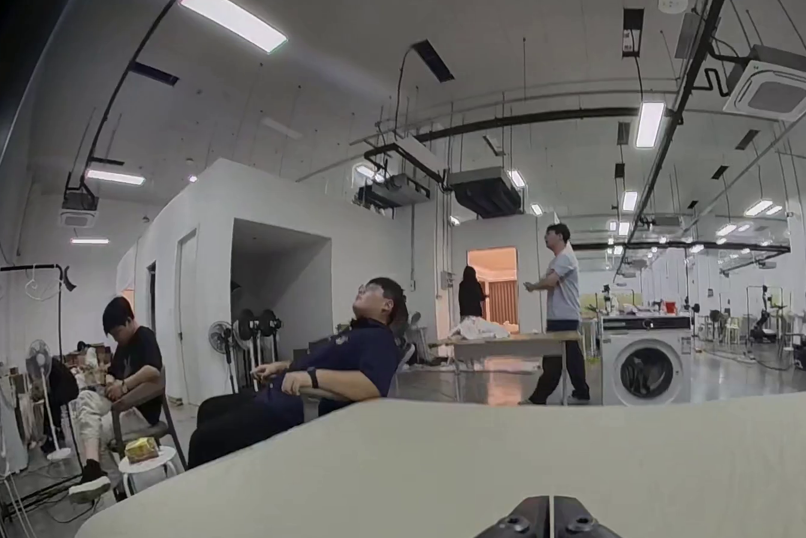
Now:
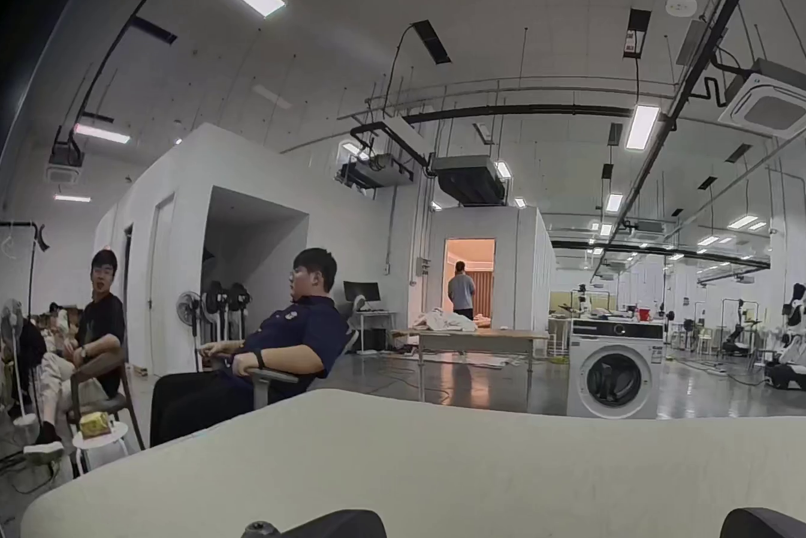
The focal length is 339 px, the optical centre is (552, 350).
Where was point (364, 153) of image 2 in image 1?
[379, 175]
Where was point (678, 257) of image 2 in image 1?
[698, 249]
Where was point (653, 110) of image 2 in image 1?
[658, 106]
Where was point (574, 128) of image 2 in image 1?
[582, 131]
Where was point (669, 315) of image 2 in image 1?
[695, 307]
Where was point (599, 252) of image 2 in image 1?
[619, 251]
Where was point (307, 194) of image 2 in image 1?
[327, 219]
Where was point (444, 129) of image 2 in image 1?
[455, 144]
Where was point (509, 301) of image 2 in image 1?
[535, 306]
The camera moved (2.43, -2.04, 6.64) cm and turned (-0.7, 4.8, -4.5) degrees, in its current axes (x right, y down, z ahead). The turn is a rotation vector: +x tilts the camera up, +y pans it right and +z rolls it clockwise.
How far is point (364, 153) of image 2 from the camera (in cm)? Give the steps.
Match in image 1: (379, 175)
Lens distortion: too large to triangulate
Depth: about 515.2 cm
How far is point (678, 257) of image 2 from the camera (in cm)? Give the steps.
Match in image 1: (698, 249)
Lens distortion: too large to triangulate
Depth: about 772.2 cm
